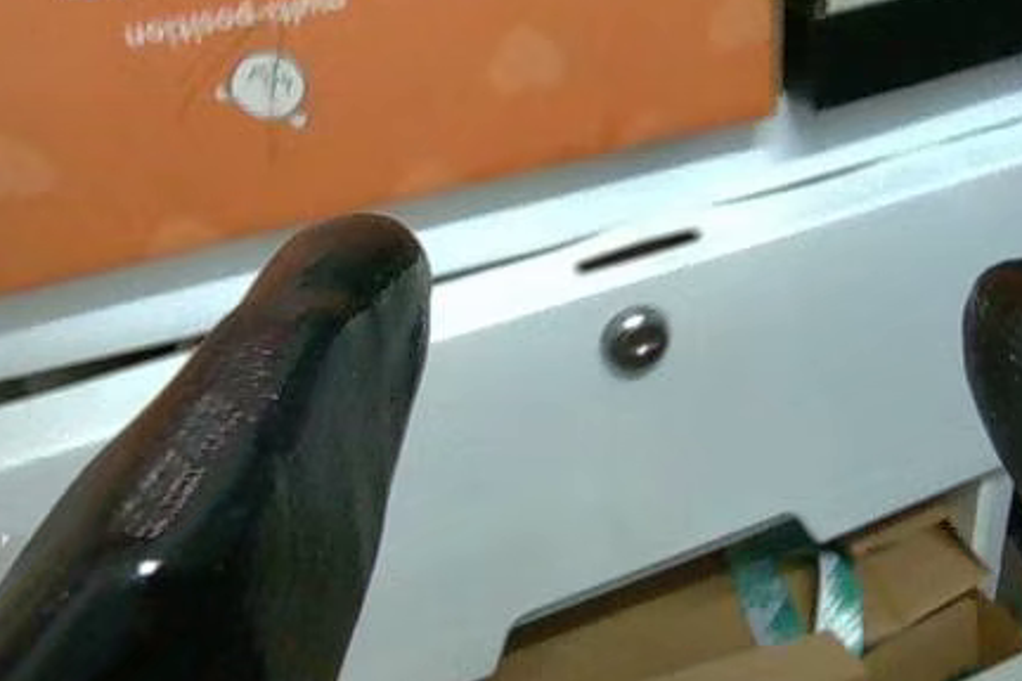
How wide is the small metal knob where the fingers would close on it?
a. 1.2 cm b. 0.6 cm c. 4.8 cm d. 2.4 cm
d.
